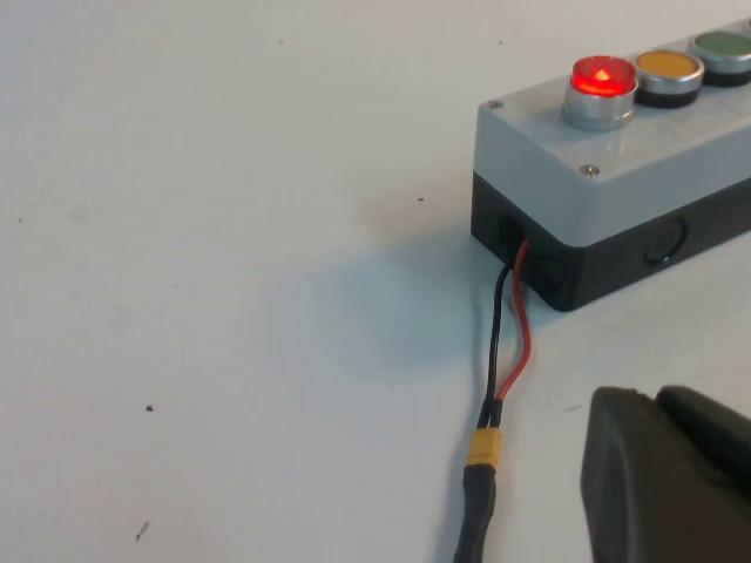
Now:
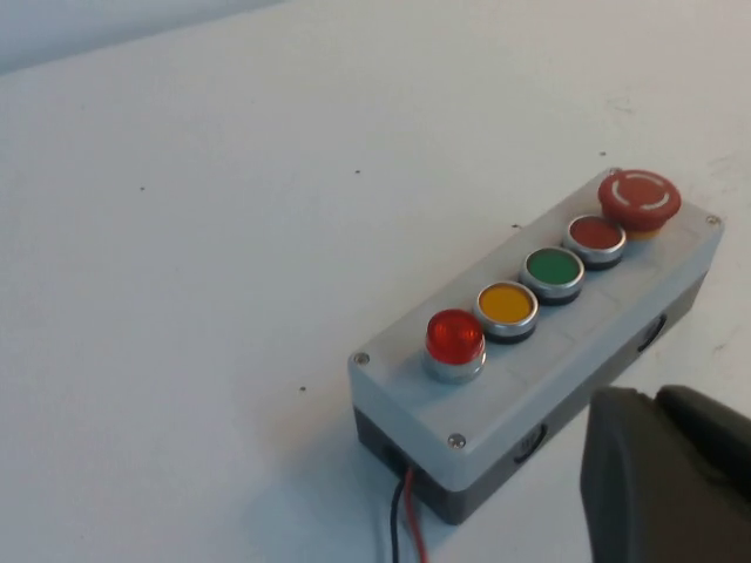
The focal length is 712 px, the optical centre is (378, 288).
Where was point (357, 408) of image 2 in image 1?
[476, 175]
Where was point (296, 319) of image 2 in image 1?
[421, 146]
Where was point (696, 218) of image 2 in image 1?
out of view
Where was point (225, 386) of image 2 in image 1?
[340, 186]
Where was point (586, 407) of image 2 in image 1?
[733, 239]
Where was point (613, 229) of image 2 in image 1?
out of view
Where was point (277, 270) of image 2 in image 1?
[409, 109]
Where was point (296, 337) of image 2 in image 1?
[418, 158]
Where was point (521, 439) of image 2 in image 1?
[659, 217]
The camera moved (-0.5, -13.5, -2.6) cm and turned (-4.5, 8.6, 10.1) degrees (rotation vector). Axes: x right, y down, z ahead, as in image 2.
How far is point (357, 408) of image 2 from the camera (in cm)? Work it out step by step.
Match in image 1: (476, 175)
Lens distortion: small
Corrected for the turn = (476, 175) rotated by (4.5, -8.6, -10.1) degrees = (343, 112)
Disparity in y = 112 - 408 = -296 px
Pixels from centre = 112 - 288 = -176 px
Depth = (focal length * move down - pixels from centre * move ahead) / disparity = (712 * (-13.5) - (-176) * (-2.6)) / (-296) = (-9612 - 457.6) / (-296) = -10069.6 / (-296) = 34.0 cm
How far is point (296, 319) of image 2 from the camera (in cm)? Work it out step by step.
Match in image 1: (421, 146)
Lens distortion: small
Corrected for the turn = (421, 146) rotated by (4.5, -8.6, -10.1) degrees = (283, 90)
Disparity in y = 90 - 319 = -229 px
Pixels from centre = 90 - 288 = -198 px
Depth = (focal length * move down - pixels from centre * move ahead) / disparity = (712 * (-13.5) - (-198) * (-2.6)) / (-229) = (-9612 - 514.8) / (-229) = -10126.8 / (-229) = 44.2 cm
